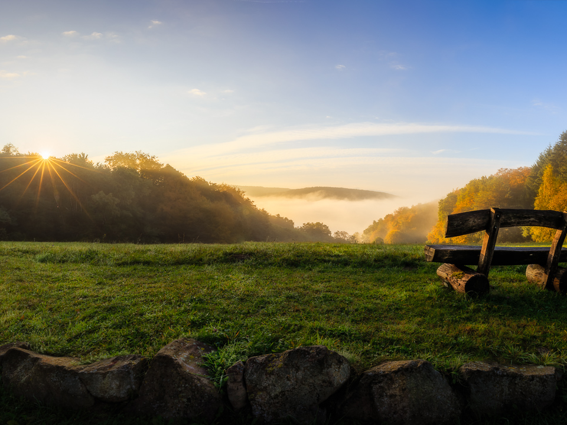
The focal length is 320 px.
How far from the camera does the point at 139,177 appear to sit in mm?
37286

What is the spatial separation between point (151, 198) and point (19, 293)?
31.8 m

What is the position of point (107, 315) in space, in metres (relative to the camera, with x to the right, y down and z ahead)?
(-2.88, 1.71, 5.49)

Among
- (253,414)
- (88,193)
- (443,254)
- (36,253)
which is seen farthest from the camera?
(88,193)

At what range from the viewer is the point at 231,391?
11.1 ft

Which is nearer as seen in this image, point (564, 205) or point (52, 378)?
point (52, 378)

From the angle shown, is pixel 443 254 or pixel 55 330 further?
pixel 443 254

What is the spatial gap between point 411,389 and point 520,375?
4.12 ft

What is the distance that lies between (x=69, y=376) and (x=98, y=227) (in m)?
30.9

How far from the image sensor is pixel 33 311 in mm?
5899

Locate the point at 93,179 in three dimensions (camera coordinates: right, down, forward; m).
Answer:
(-18.76, -3.25, 33.15)

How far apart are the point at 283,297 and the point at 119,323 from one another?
9.09ft

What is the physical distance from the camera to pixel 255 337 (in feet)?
14.1

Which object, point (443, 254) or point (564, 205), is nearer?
point (443, 254)

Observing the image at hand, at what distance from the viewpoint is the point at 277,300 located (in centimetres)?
605

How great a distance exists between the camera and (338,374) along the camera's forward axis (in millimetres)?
3347

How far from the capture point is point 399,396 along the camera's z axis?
3.23 metres

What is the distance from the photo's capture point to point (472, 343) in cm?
424

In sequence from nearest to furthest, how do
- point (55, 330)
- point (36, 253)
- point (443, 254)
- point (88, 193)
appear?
point (55, 330) < point (443, 254) < point (36, 253) < point (88, 193)

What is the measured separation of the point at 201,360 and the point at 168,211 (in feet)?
108

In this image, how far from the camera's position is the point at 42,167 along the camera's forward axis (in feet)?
105

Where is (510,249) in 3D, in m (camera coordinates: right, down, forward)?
(5.02, 0.82, 6.70)

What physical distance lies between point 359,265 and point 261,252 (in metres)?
3.18
